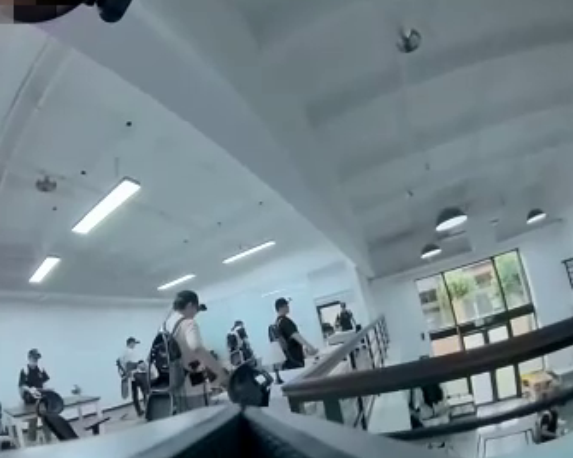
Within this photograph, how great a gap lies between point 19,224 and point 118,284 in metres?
2.568

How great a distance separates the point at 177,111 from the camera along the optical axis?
0.993 meters

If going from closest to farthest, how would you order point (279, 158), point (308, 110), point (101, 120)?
point (279, 158) < point (101, 120) < point (308, 110)

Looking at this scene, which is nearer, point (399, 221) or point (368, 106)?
point (368, 106)

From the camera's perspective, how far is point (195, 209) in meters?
4.321

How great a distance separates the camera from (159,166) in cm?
318.0

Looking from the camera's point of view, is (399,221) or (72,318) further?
(399,221)

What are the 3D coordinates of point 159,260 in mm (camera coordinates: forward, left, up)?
(5687, 3005, -681)

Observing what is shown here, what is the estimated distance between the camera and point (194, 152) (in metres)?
3.180

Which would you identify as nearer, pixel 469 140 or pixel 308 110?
pixel 308 110

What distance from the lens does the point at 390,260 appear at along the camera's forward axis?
6.761 metres

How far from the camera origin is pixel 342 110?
318.2 centimetres

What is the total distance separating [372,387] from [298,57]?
2745 mm

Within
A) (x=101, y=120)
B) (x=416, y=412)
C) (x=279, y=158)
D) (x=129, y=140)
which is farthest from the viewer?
(x=416, y=412)

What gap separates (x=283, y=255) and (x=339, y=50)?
162.68 inches

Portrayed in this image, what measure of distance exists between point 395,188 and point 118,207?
4980 millimetres

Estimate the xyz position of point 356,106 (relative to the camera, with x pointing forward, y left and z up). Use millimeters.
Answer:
(3166, -873, 1519)

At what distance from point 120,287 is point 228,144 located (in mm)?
5270

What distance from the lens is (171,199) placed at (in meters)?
3.862

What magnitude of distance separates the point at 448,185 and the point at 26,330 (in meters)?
8.856

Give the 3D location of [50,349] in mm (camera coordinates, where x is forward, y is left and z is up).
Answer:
(3330, 4448, -2093)

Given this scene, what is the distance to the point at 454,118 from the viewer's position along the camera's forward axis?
3.587 metres

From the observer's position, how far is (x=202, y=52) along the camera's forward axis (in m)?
0.947
